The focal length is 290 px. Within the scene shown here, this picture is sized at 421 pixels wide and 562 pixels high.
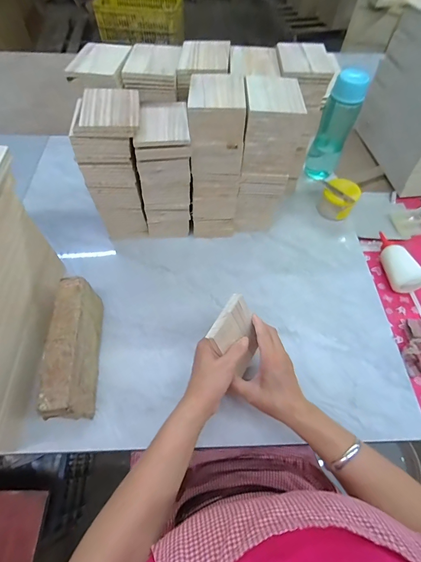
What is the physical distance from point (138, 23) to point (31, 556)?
292.9cm

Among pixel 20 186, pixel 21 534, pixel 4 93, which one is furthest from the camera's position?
pixel 4 93

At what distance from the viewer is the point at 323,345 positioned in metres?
0.539

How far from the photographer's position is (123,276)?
23.94 inches

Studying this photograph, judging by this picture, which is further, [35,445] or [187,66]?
[187,66]

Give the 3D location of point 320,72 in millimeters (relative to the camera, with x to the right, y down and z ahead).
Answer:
(192, -362, 505)

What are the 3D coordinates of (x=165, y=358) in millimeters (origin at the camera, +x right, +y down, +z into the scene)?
(-81, 139, 522)

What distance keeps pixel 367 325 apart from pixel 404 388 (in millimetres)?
121

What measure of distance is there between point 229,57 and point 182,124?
17.7 cm

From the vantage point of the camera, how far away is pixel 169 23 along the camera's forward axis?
2154 millimetres

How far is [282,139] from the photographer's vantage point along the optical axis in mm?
473

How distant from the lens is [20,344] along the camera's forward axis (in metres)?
0.455

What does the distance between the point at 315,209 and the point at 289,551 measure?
0.664 m

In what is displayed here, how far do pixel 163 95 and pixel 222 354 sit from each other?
17.88 inches

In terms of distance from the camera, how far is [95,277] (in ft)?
1.975

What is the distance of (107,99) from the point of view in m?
0.466

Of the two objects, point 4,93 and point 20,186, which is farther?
point 4,93

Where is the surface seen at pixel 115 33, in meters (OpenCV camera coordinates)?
(-0.710, -1.857, 2.181)

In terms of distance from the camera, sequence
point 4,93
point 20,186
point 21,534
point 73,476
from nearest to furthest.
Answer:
point 21,534 < point 20,186 < point 73,476 < point 4,93

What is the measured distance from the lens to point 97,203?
556 mm

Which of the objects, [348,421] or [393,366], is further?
[393,366]

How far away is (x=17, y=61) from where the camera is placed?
1.094m

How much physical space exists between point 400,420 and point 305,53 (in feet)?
2.184
